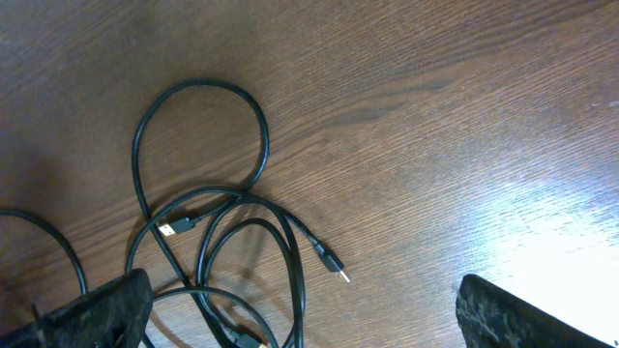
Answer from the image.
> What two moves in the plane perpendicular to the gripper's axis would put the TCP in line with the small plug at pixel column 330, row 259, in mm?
Right by 18 millimeters, down by 101 millimeters.
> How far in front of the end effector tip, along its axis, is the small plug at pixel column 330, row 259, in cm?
13.5 centimeters.
